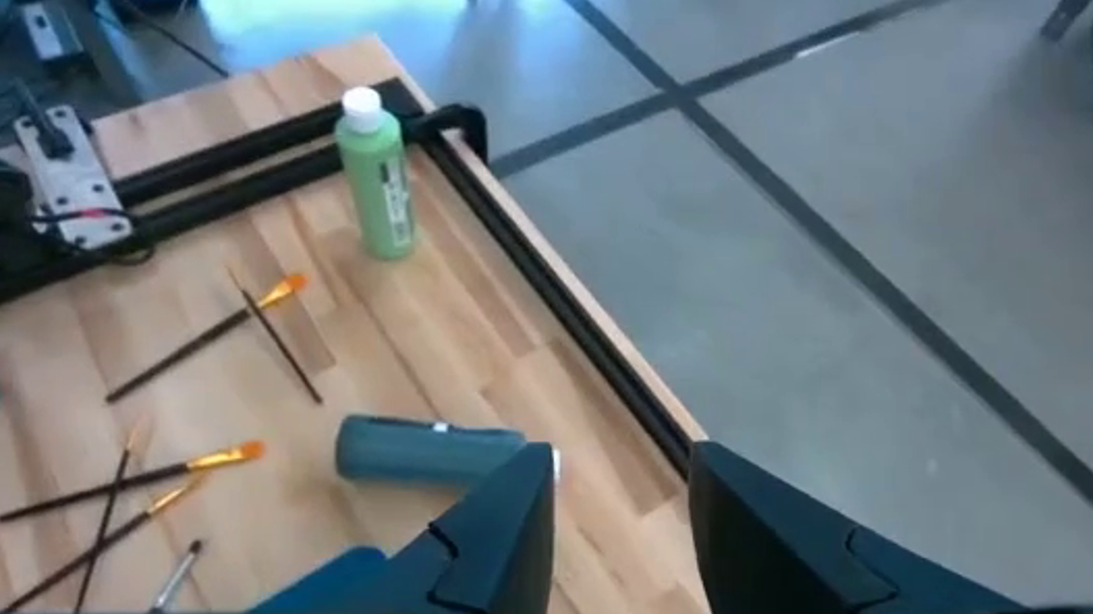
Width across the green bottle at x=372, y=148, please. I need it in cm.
4.7
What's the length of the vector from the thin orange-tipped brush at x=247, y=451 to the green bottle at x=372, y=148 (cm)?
25.7
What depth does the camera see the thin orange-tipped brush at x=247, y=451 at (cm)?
52.8
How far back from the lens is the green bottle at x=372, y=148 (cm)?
52.6
